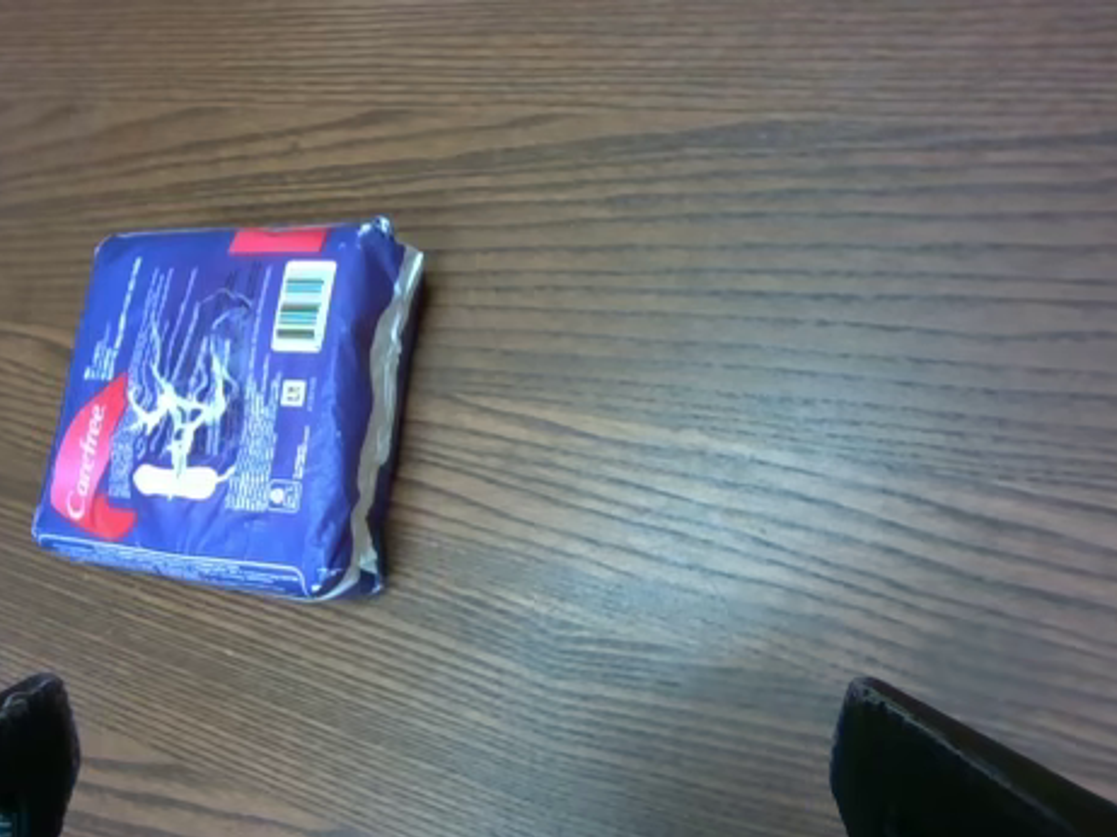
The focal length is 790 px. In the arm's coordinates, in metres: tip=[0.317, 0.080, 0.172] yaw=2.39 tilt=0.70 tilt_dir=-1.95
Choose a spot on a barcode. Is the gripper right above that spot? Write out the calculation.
Barcode: at (308, 274)
Where the gripper would land: (611, 646)
Gap right in the picture ≈ -0.091 m
Gap up in the picture ≈ 0.123 m
Picture right, in the arm's axes = (cos(yaw), sin(yaw)) = (cos(2.39), sin(2.39)) = (-0.731, 0.683)
Picture up, in the arm's axes = (-sin(yaw), cos(yaw)) = (-0.683, -0.731)
Move = gap right × picture right + gap up × picture up = -0.091 × (-0.731, 0.683) + 0.123 × (-0.683, -0.731) = (-0.017, -0.152) m
Goal = tip + move = (0.317, 0.080) + (-0.017, -0.152) = (0.300, -0.072) m
Distance to move = √((-0.017)² + (-0.152)²) = 0.153 m
Lined up (within 0.02 m)? 0.153 ≥ 0.02, so no
